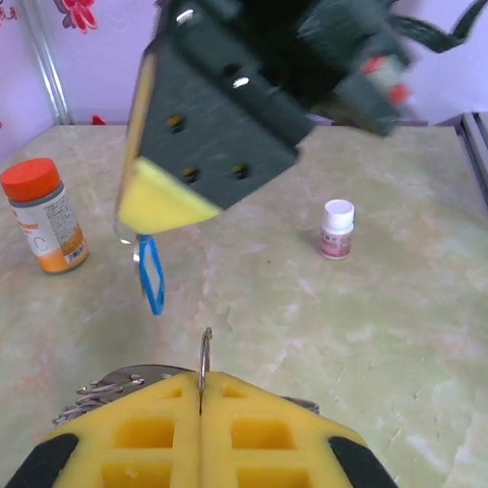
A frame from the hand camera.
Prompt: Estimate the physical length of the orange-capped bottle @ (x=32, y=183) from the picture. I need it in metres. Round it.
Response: 0.12 metres

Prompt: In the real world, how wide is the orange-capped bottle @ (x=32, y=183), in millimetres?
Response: 51 millimetres

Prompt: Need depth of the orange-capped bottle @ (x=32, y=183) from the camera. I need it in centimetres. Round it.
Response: 35 centimetres

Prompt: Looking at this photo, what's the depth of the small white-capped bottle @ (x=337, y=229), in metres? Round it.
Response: 0.36 metres

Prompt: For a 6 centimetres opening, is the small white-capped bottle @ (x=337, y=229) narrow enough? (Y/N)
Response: Y

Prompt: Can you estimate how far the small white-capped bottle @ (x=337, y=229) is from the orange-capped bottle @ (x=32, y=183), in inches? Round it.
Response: 11 inches

